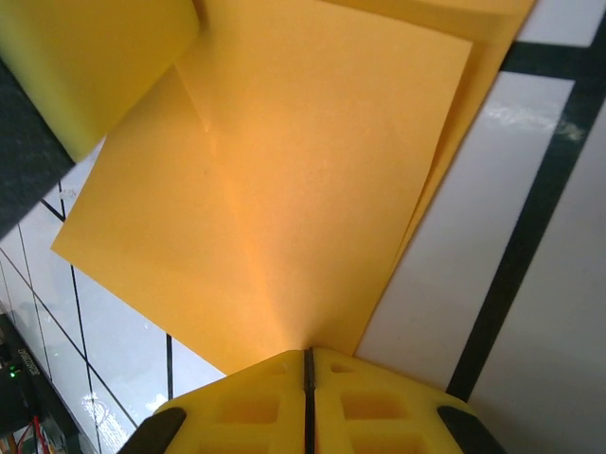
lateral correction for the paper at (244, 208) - Left
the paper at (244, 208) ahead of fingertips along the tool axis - 18 millimetres
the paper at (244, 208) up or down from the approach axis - Up
